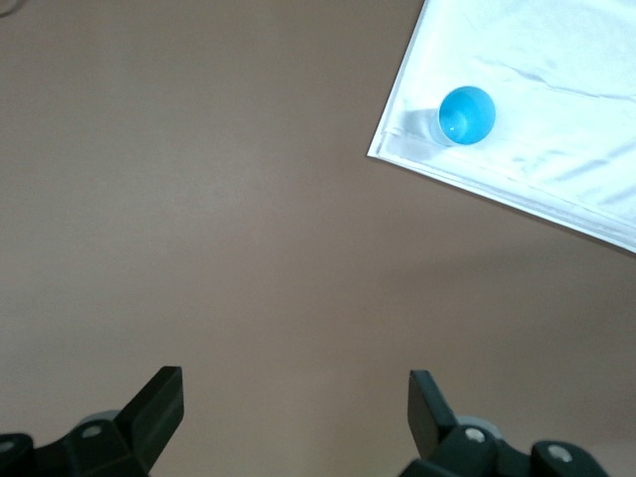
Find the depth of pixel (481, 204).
Approx. 59.4 centimetres.
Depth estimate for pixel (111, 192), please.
Approx. 62.0 centimetres.
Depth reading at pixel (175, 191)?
Approx. 61.5 centimetres.
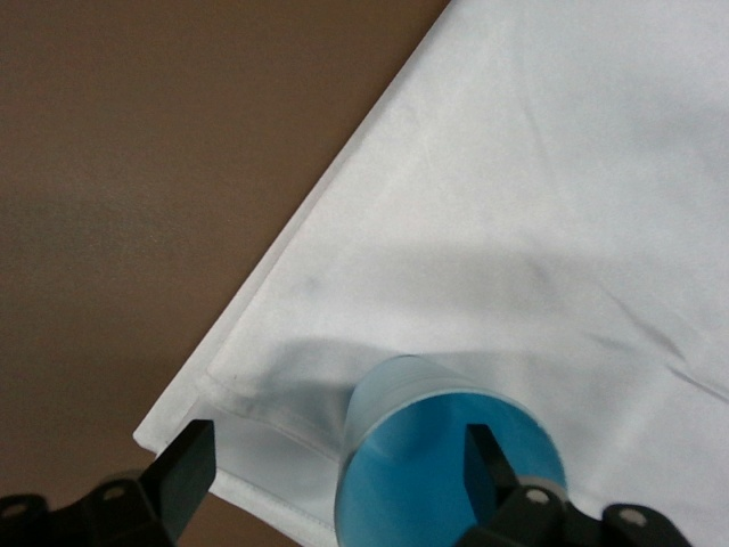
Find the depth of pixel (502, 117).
Approx. 21.7 centimetres.
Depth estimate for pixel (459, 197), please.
Approx. 21.7 centimetres.
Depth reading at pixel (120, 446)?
Approx. 21.1 centimetres.
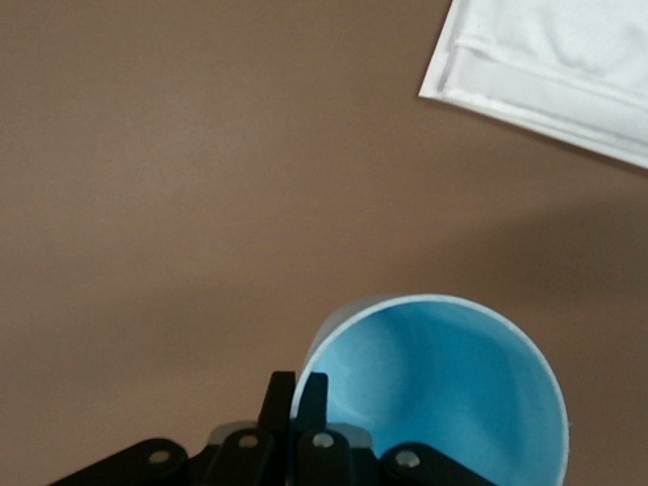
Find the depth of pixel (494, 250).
Approx. 40.2 centimetres.
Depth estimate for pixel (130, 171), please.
Approx. 41.3 centimetres.
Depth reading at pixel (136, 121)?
Approx. 40.6 centimetres.
